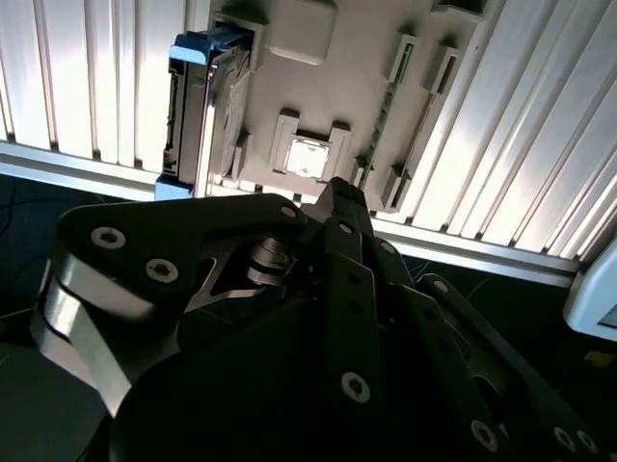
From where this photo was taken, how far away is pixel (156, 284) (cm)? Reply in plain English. Measured from the camera, pixel (156, 284) is 7.1 cm away.
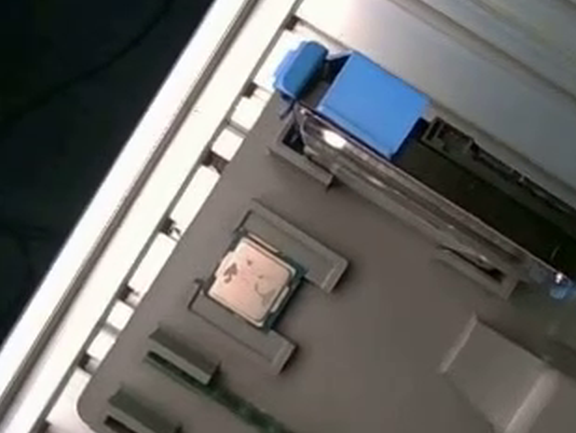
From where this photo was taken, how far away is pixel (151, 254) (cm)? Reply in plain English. Measured from the camera, pixel (151, 254) is 37.1 cm away.
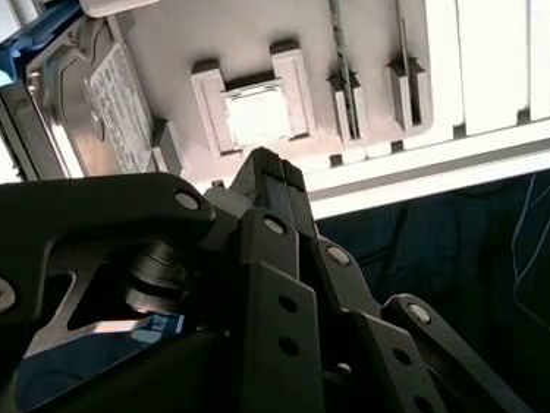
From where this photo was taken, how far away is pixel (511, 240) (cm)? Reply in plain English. Measured from the camera, pixel (511, 240) is 140.6 cm away.
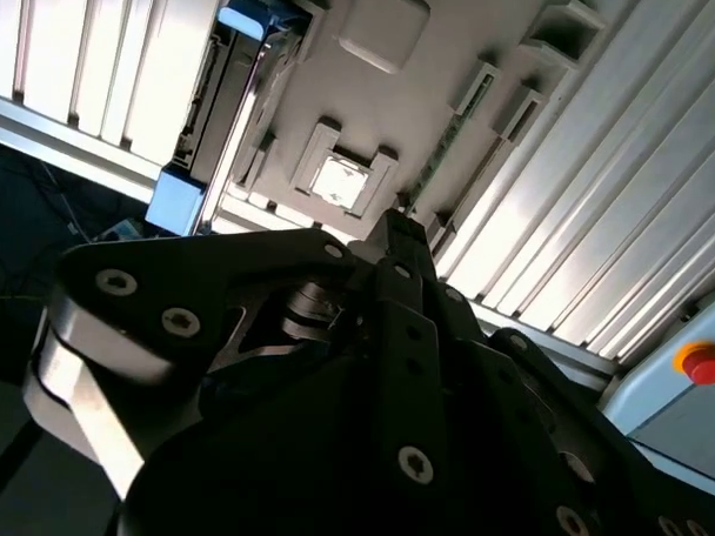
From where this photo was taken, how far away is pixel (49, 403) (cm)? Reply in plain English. Measured from the camera, pixel (49, 403) is 8.1 cm away.
